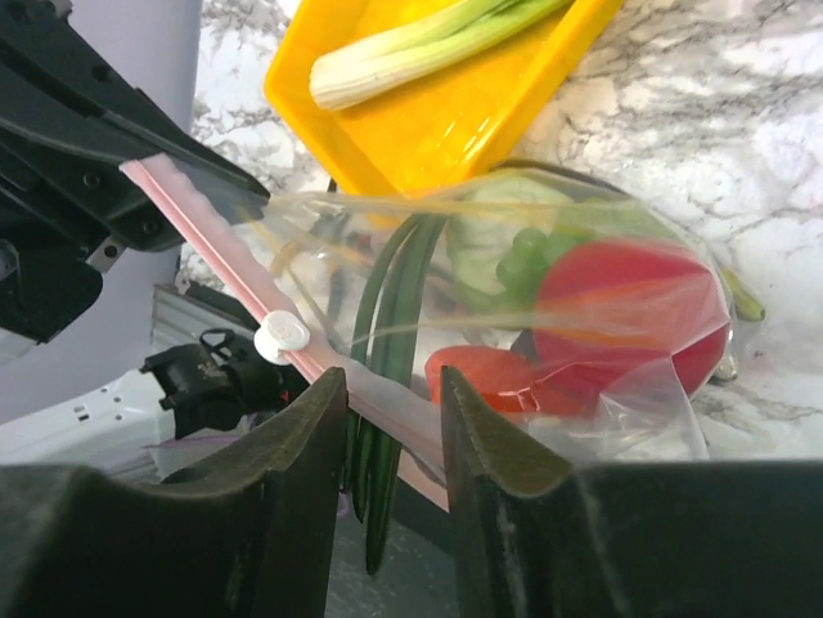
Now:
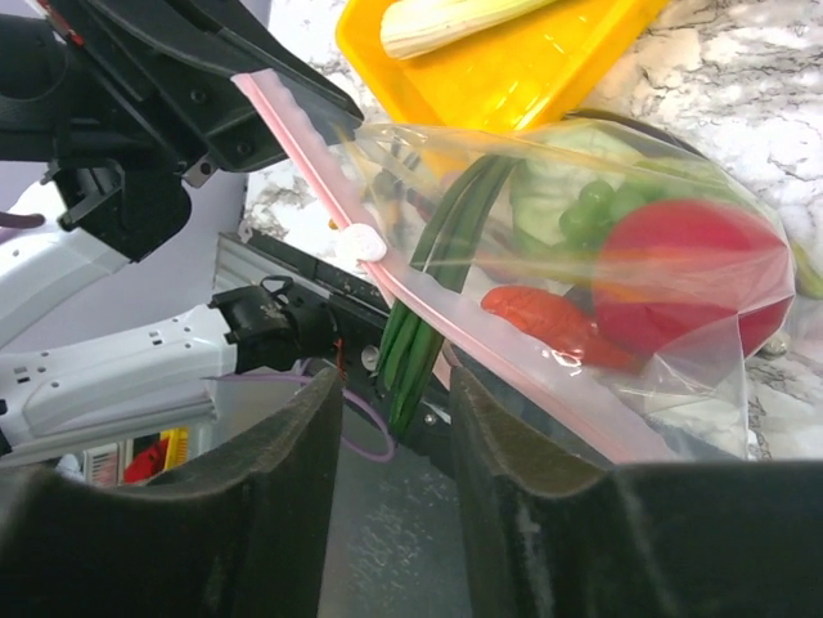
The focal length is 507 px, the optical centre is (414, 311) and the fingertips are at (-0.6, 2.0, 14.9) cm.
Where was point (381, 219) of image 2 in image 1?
[302, 299]
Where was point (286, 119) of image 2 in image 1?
[183, 205]
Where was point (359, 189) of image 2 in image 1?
[273, 272]
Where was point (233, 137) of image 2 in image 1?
[136, 217]
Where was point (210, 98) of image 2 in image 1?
[104, 181]
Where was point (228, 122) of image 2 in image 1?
[127, 206]
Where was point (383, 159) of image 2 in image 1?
[296, 235]
